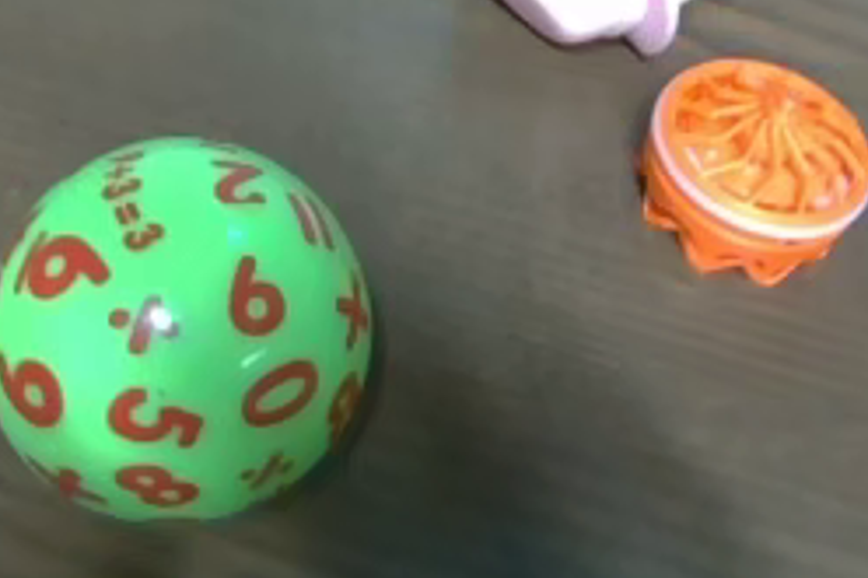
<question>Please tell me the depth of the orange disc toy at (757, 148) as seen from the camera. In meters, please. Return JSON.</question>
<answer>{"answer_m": 0.256}</answer>
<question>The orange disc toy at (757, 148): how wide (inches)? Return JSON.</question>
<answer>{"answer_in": 2.0}</answer>
